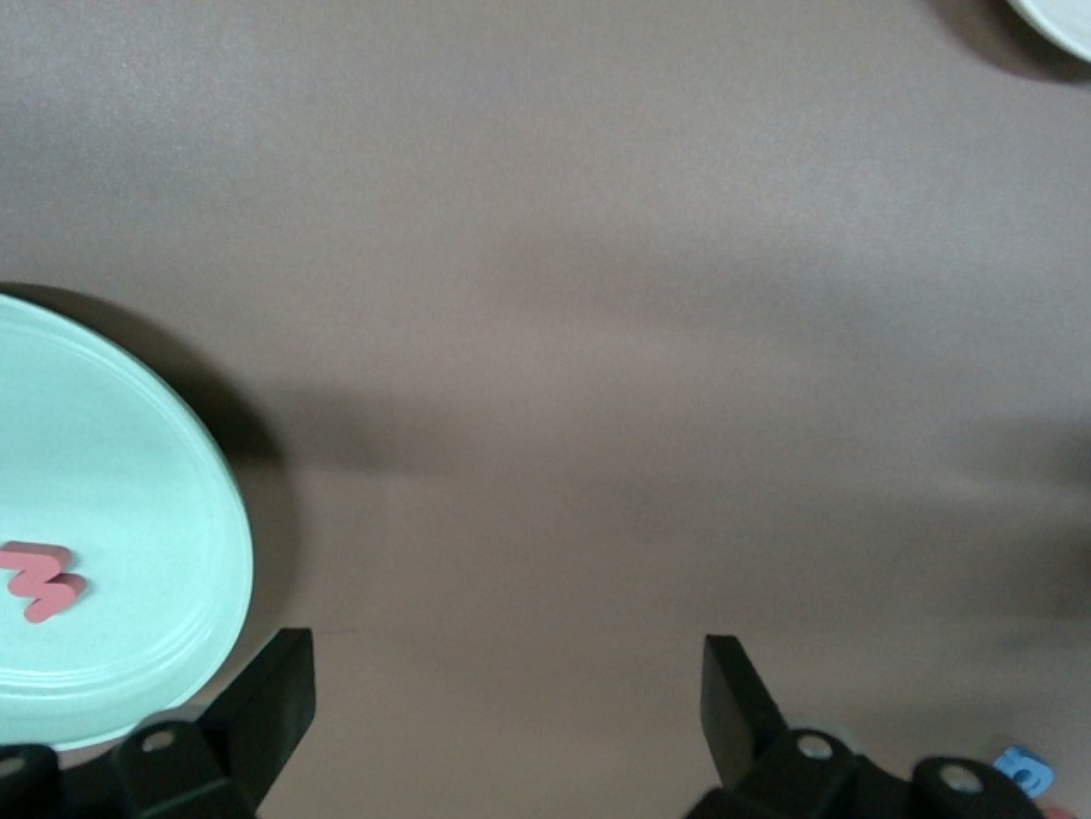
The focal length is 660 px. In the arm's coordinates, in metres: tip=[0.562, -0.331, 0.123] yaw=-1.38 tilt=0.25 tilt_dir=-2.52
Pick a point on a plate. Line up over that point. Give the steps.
Plate: pixel (115, 476)
Where the gripper would land: (495, 468)
Error right in the picture ≈ -0.154 m
Error up in the picture ≈ 0.007 m
Picture right, in the arm's axes = (cos(yaw), sin(yaw)) = (cos(-1.38), sin(-1.38)) = (0.190, -0.982)
Picture up, in the arm's axes = (-sin(yaw), cos(yaw)) = (0.982, 0.190)
Move = error right × picture right + error up × picture up = -0.154 × (0.190, -0.982) + 0.007 × (0.982, 0.190) = (-0.022, 0.153) m
New position = tip + move = (0.562, -0.331) + (-0.022, 0.153) = (0.540, -0.178) m
Length of the move = √((-0.022)² + 0.153²) = 0.155 m
Lined up before the move (within 0.02 m)? 0.155 ≥ 0.02, so no
